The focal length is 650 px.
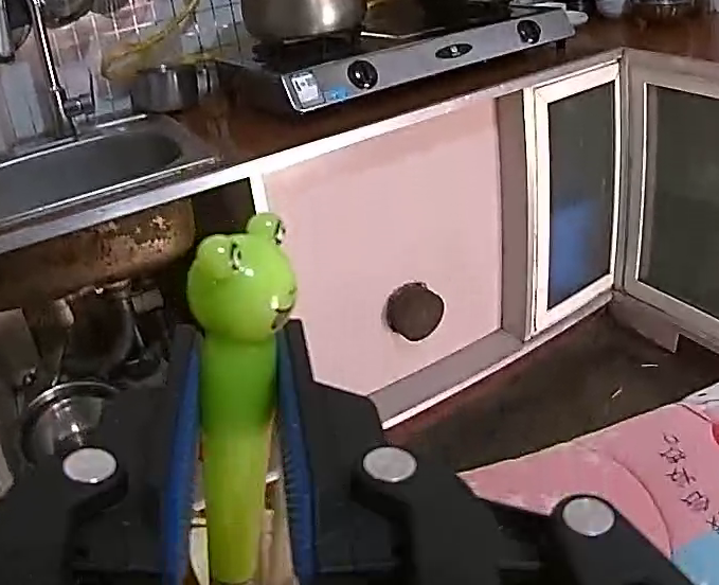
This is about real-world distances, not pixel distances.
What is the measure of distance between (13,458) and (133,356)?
1.108 ft

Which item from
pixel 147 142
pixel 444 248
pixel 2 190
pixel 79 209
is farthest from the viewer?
pixel 444 248

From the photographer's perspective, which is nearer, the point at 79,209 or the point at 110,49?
the point at 79,209

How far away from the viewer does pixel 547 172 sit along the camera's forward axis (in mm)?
1342

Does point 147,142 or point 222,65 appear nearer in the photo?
point 147,142

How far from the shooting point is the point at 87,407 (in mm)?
1168

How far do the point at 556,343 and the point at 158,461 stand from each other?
5.527ft

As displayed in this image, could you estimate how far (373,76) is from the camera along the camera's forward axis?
109.7cm

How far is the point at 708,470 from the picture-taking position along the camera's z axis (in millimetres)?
342

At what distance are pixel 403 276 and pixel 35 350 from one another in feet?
3.017

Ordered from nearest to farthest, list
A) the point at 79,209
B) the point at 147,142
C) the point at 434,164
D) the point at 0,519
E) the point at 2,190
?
the point at 0,519 < the point at 79,209 < the point at 2,190 < the point at 147,142 < the point at 434,164

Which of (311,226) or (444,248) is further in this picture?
(444,248)

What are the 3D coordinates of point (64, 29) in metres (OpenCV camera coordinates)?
(-0.614, -0.545, 1.187)

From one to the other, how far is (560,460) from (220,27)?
4.207 feet

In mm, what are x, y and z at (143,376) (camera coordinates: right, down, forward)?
(-445, 187, 1317)

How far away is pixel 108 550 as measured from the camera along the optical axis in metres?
0.069

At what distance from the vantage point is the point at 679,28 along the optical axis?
4.723 ft

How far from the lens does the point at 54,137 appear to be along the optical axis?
1.250 m

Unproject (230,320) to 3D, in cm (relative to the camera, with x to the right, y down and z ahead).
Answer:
(-2.2, 0.5, 11.3)

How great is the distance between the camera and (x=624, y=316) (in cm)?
166.2

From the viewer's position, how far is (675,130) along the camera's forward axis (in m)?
1.318

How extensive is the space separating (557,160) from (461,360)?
49.8 cm
